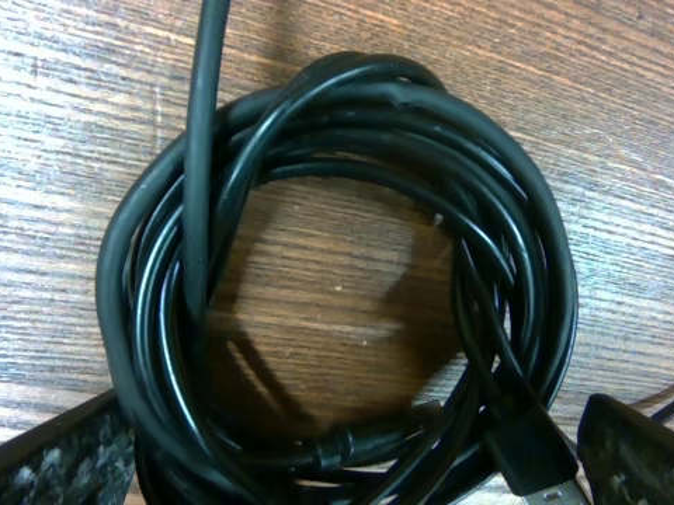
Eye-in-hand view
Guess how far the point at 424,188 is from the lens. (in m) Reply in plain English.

The point at 424,188 sits about 0.097 m away.

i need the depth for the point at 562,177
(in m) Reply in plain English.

Maybe 0.109 m.

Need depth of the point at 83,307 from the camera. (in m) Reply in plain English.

Somewhere near 0.095 m.

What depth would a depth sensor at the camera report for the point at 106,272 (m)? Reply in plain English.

0.086 m, roughly.

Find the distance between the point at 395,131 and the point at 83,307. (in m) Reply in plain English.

Around 0.073 m, point to point.

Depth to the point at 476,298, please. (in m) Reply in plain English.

0.103 m, roughly.

